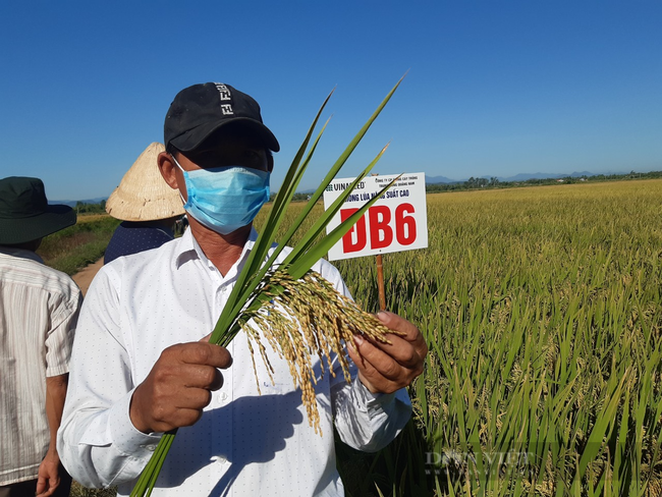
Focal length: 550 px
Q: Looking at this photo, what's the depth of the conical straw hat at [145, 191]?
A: Around 174.2 cm.
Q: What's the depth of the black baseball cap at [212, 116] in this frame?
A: Around 91.6 cm.
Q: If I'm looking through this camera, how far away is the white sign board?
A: Around 225.6 cm.
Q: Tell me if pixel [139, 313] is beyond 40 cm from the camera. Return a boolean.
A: True
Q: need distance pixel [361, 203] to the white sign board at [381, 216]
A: Around 11.9 cm.
